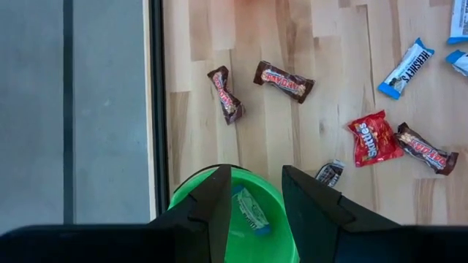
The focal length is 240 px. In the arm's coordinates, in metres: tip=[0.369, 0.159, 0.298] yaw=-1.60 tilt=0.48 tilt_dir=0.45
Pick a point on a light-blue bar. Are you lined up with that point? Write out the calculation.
Light-blue bar: at (248, 208)
Where the gripper would land: (285, 158)
Offset right in the image ~ -0.059 m
Offset up in the image ~ -0.082 m
Image right, in the arm's axes = (cos(yaw), sin(yaw)) = (cos(-1.60), sin(-1.60)) = (-0.029, -1.000)
Image up, in the arm's axes = (-sin(yaw), cos(yaw)) = (1.000, -0.029)
Move = offset right * image right + offset up * image up = -0.059 * (-0.029, -1.000) + (-0.082) * (1.000, -0.029) = (-0.080, 0.061) m
New position = tip + move = (0.369, 0.159) + (-0.080, 0.061) = (0.289, 0.220) m
Distance to move = sqrt((-0.080)**2 + 0.061**2) = 0.101 m
Lined up (within 0.02 m)? 0.101 >= 0.02, so no
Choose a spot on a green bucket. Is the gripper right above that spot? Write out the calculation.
Green bucket: at (274, 245)
Where the gripper would land: (285, 158)
Offset right in the image ~ -0.015 m
Offset up in the image ~ -0.128 m
Image right, in the arm's axes = (cos(yaw), sin(yaw)) = (cos(-1.60), sin(-1.60)) = (-0.029, -1.000)
Image up, in the arm's axes = (-sin(yaw), cos(yaw)) = (1.000, -0.029)
Move = offset right * image right + offset up * image up = -0.015 * (-0.029, -1.000) + (-0.128) * (1.000, -0.029) = (-0.128, 0.019) m
New position = tip + move = (0.369, 0.159) + (-0.128, 0.019) = (0.241, 0.178) m
Distance to move = sqrt((-0.128)**2 + 0.019**2) = 0.129 m
Lined up (within 0.02 m)? 0.129 >= 0.02, so no
